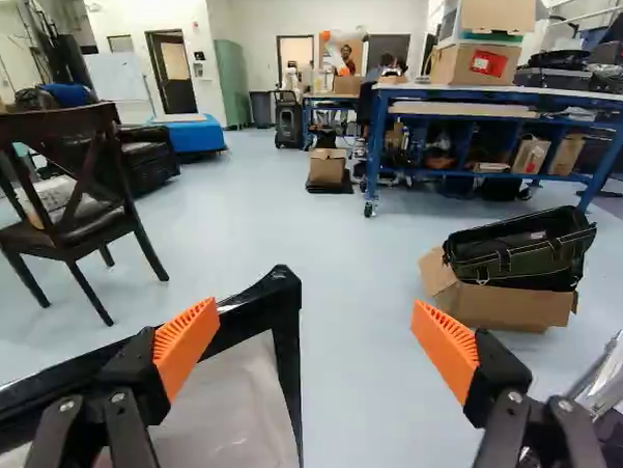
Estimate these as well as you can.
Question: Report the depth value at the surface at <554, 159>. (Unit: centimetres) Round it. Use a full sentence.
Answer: The distance between the camera and the surface at <554, 159> comes out to 196 centimetres.

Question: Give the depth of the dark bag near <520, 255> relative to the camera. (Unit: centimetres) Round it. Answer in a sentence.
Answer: In camera coordinates, the dark bag near <520, 255> has a depth of 93 centimetres.

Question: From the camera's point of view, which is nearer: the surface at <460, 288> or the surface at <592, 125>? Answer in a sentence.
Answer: Between the surface at <460, 288> and the surface at <592, 125>, the lens is nearest to the surface at <460, 288>.

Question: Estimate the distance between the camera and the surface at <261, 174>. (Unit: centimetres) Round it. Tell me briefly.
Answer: The depth of the surface at <261, 174> is 324 centimetres.

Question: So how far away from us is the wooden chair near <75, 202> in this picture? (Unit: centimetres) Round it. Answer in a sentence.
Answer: The depth at the wooden chair near <75, 202> is 101 centimetres.

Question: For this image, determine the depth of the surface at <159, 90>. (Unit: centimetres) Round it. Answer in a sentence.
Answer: The distance from the camera to the surface at <159, 90> is 570 centimetres.

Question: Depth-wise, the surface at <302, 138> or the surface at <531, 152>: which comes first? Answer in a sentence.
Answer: Of the surface at <531, 152> and the surface at <302, 138>, the one nearer the lens is the surface at <531, 152>.

